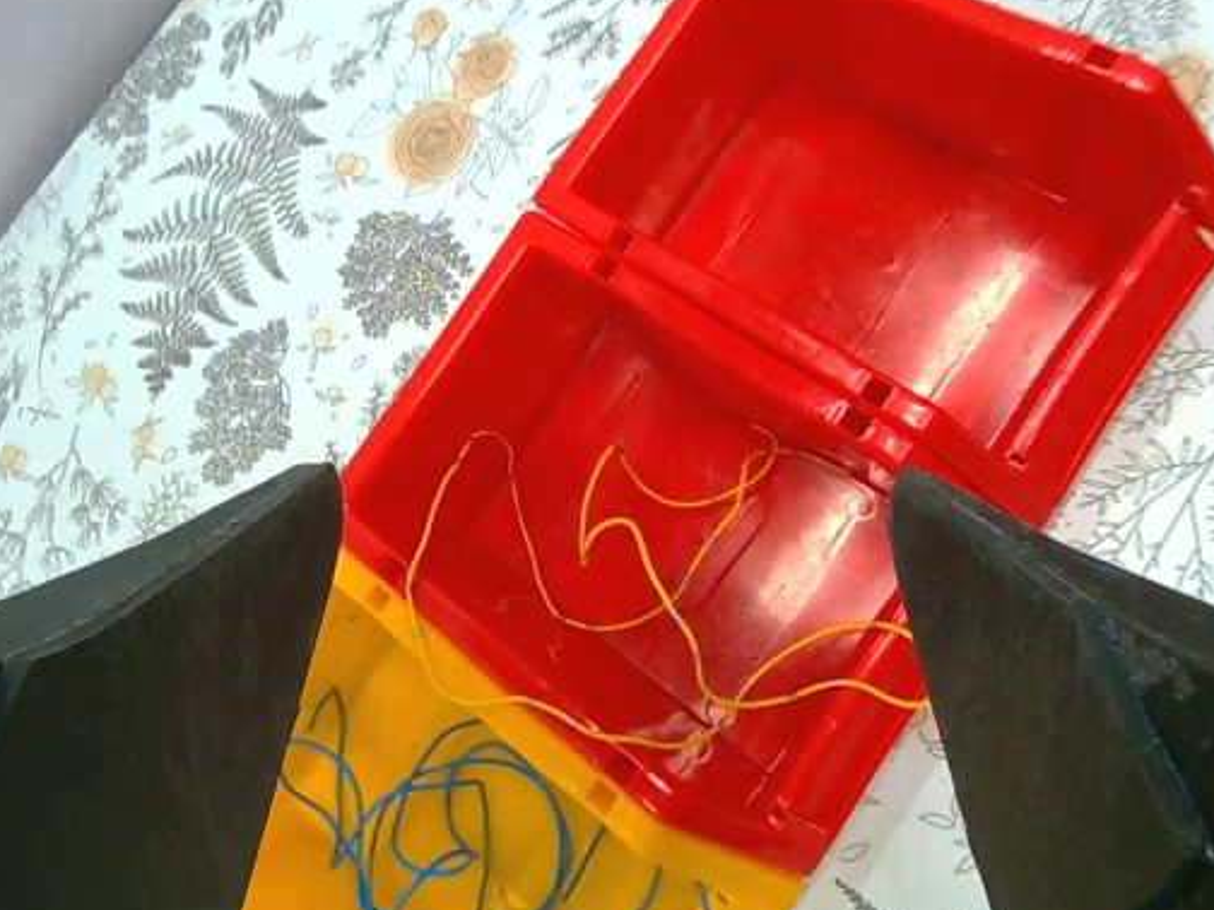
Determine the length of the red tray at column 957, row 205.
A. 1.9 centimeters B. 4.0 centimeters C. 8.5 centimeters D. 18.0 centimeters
D
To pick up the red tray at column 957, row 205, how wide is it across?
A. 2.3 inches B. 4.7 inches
B
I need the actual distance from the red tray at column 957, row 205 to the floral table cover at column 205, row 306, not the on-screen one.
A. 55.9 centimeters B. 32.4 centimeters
B
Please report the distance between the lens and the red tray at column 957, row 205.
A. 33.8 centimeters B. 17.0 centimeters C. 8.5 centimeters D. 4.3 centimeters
A
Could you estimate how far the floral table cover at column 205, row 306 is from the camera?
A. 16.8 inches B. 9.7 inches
A
